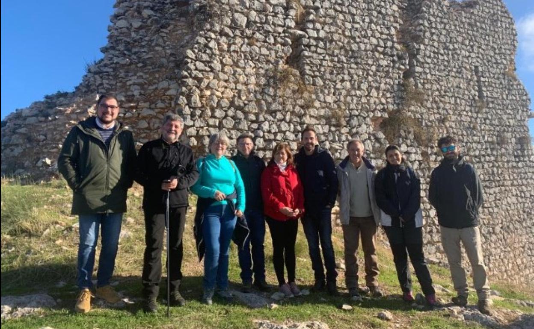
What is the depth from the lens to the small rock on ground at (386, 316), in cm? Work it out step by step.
Edges: (377, 314), (393, 318)
Real size across the view ≈ 20.6 cm
Size in the image = √((393 - 377)² + (318 - 314)²) = 16 px
Focal length ≈ 380 px
Depth = focal length × real size / size in the image = 380 × 20.6 / 16 = 489.3 cm
